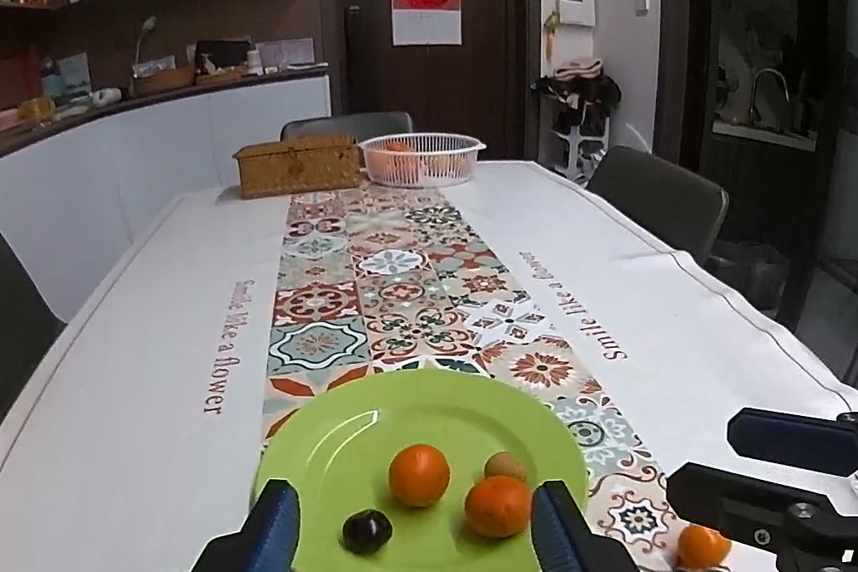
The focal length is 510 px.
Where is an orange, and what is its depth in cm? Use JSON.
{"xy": [418, 472], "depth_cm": 29.8}
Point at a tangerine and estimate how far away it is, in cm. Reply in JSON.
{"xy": [704, 548], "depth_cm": 25.7}
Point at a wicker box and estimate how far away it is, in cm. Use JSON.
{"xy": [298, 165], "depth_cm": 96.4}
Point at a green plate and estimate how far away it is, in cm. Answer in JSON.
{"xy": [335, 450], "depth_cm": 36.2}
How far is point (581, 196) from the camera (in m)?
0.933
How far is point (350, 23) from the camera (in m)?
1.946
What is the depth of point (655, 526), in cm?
29.8
